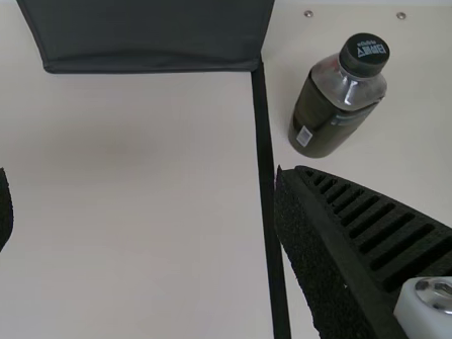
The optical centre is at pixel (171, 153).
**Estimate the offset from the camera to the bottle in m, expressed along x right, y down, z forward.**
(0.167, -0.063, 0.380)

